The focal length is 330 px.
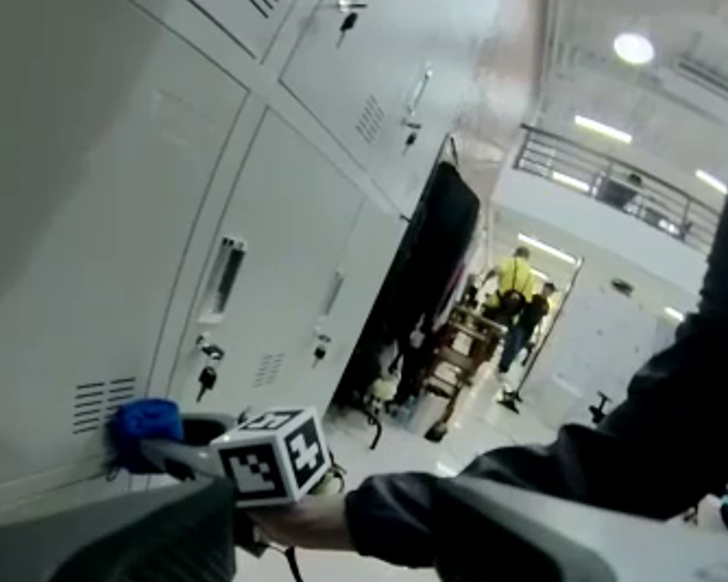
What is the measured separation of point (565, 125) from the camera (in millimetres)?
3936

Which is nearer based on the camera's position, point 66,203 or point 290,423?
point 66,203

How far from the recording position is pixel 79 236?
7.83 inches

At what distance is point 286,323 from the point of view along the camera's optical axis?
513 millimetres

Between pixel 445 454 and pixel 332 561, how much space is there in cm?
107.8

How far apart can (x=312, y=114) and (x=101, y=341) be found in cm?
34.1

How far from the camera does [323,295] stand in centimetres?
58.5

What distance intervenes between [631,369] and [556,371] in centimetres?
85.9

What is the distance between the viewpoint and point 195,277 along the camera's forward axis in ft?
1.042

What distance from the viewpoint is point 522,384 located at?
130.52 inches

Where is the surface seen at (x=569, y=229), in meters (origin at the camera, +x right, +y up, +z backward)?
(2.475, 0.776, -3.690)

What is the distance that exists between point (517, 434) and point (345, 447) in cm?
187.6

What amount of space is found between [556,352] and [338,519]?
3.771m

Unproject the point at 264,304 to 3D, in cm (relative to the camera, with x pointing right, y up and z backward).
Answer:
(-13.8, -1.7, -44.4)

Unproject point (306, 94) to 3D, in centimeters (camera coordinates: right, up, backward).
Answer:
(-6.3, 22.9, -35.5)

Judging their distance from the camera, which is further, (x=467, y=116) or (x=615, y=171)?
(x=615, y=171)

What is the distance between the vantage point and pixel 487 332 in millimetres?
2154

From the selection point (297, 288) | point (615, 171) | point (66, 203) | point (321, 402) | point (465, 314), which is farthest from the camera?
point (615, 171)

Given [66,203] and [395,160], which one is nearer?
[66,203]

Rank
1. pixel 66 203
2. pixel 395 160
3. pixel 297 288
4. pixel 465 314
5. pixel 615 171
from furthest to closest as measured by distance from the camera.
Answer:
1. pixel 615 171
2. pixel 465 314
3. pixel 395 160
4. pixel 297 288
5. pixel 66 203

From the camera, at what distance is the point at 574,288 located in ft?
11.861

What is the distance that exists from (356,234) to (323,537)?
19.02 inches

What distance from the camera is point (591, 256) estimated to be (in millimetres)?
3707
